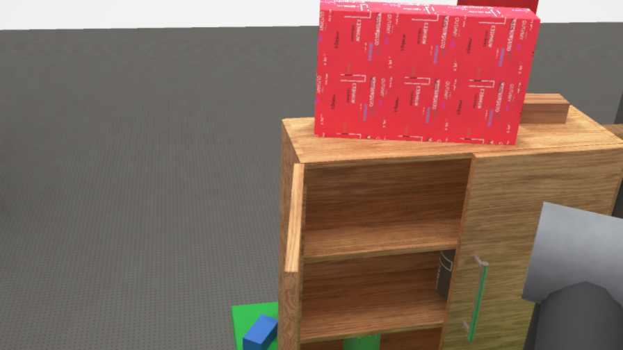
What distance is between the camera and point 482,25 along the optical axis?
0.905 metres

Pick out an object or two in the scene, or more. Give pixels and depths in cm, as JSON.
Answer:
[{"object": "box", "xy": [423, 71], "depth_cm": 93.7}, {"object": "block", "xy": [544, 109], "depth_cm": 105.6}]

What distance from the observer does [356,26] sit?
0.908 meters

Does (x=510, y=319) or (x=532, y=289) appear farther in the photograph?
(x=510, y=319)

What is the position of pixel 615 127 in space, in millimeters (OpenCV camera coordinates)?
(1220, -191, 2651)

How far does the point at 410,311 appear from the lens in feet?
3.731

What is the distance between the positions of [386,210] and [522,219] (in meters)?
0.222

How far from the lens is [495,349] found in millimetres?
1153

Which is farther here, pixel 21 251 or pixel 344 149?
pixel 21 251

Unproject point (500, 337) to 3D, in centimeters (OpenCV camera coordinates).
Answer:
(32.8, 28.2, 114.2)

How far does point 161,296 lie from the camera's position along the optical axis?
93.86 inches

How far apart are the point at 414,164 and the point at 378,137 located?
16.9cm

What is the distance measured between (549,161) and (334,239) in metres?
0.346

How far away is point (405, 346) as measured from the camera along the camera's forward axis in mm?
1290

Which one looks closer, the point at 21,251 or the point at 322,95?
the point at 322,95

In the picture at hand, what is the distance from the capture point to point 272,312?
1.378 metres

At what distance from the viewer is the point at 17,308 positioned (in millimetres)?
2293

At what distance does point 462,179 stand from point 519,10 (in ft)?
1.106
